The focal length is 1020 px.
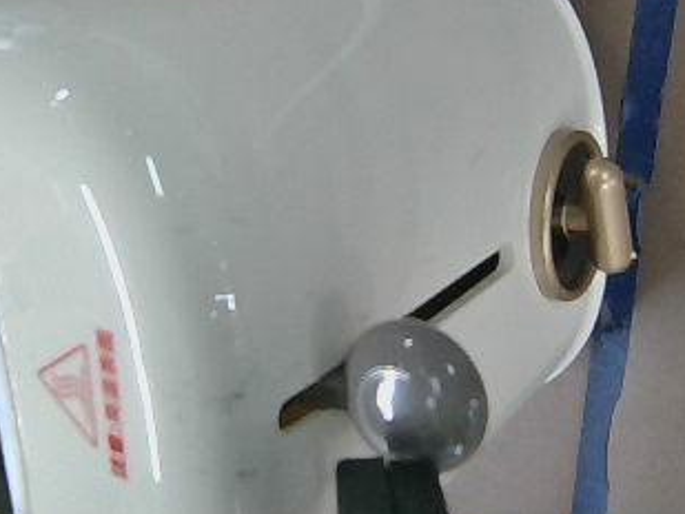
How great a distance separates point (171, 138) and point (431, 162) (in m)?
0.057

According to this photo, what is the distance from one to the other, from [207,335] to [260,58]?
4.9cm

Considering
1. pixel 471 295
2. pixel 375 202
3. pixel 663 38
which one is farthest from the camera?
pixel 663 38

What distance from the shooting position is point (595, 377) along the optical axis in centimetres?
29.5

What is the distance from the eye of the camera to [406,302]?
7.18 inches

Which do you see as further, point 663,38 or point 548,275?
point 663,38

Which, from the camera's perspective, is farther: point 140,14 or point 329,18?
point 329,18

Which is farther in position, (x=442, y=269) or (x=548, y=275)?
(x=548, y=275)

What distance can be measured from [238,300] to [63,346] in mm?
30

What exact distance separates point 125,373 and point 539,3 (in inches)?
5.50

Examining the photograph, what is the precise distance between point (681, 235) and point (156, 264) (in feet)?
0.542

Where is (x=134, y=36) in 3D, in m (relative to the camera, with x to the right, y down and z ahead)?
(-0.033, -0.035, 0.161)

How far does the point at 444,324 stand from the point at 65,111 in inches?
3.31

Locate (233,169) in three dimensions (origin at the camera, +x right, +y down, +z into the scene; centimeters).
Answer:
(-1.7, -1.3, 15.6)

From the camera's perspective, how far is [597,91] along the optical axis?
24.9cm

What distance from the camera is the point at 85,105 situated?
149mm

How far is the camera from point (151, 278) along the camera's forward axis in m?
0.148

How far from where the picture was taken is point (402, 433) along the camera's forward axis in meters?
0.156

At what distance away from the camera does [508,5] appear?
0.229 metres

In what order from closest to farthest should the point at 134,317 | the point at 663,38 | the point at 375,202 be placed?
the point at 134,317 < the point at 375,202 < the point at 663,38

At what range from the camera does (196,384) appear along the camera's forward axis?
0.495ft

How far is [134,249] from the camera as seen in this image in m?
0.148

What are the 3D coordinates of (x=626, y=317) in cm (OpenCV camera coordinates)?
(7.7, 1.6, 28.3)
